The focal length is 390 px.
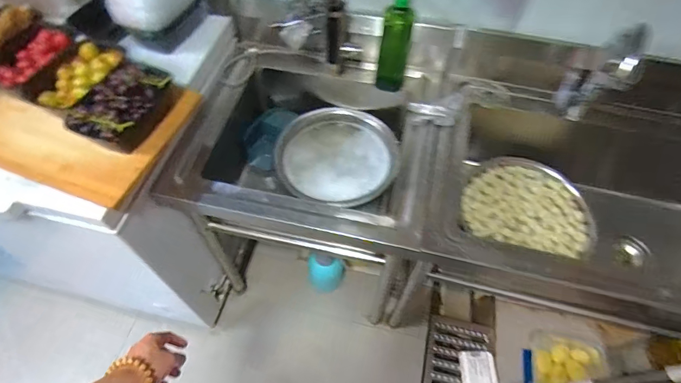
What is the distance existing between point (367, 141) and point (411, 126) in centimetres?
20.9

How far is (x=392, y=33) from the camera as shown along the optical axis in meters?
1.004

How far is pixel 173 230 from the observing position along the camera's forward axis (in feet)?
3.709

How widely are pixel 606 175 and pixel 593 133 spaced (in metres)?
0.163

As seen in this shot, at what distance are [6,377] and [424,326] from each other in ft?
5.532

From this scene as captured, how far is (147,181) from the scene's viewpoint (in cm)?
89.1

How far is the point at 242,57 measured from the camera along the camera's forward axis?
1.174m

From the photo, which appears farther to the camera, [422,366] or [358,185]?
[422,366]

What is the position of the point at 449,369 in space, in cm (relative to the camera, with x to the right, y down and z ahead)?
(41.5, 67.7, 149.9)

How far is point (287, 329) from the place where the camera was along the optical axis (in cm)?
158.5

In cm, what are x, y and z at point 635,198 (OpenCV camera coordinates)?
(102.9, 2.4, 137.4)

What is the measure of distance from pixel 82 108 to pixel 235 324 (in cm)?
104.2

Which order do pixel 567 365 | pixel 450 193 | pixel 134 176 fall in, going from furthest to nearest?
pixel 567 365 > pixel 450 193 > pixel 134 176

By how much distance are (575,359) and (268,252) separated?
1230 mm

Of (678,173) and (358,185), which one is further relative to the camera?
(678,173)

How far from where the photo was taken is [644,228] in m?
1.364

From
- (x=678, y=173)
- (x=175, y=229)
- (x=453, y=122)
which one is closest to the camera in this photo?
(x=453, y=122)

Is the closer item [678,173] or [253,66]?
[253,66]

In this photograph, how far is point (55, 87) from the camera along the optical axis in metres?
0.891

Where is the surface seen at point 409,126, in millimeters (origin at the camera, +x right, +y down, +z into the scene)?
(177, -168, 1020)

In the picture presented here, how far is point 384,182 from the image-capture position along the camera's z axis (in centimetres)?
110.1

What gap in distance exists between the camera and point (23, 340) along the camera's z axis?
1.634 meters

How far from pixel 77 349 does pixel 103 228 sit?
112.5cm
